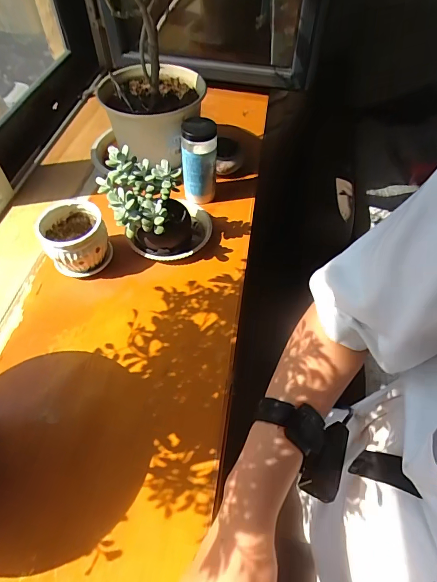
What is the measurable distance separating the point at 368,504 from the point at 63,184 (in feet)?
2.61

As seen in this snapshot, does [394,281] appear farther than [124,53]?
No

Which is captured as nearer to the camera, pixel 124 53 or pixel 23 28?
pixel 124 53

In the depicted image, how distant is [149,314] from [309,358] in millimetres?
305

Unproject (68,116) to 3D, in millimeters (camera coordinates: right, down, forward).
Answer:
(-382, -445, 939)

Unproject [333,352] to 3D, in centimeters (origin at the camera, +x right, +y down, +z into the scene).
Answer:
(10.9, 5.8, 35.1)

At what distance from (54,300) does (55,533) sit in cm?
32.9

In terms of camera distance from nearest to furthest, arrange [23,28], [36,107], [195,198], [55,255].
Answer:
[55,255]
[195,198]
[36,107]
[23,28]

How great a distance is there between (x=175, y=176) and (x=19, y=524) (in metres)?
0.49

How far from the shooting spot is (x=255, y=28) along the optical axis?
1.16 meters

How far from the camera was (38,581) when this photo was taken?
1.263 ft

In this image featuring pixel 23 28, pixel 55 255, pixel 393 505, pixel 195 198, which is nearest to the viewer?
pixel 393 505

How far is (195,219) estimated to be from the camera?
27.79 inches

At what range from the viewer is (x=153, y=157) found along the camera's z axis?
29.25 inches

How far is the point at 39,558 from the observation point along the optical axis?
0.40m

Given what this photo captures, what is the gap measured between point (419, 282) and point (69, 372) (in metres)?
0.46

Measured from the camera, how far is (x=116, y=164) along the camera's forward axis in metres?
0.56

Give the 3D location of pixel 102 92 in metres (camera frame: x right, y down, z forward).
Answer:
(-0.216, -0.368, 0.683)

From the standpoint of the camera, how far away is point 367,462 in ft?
1.14

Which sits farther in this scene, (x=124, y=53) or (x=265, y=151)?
(x=265, y=151)

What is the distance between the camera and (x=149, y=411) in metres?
0.49

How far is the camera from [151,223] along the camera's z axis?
562mm

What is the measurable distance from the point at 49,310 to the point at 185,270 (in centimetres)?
22.8
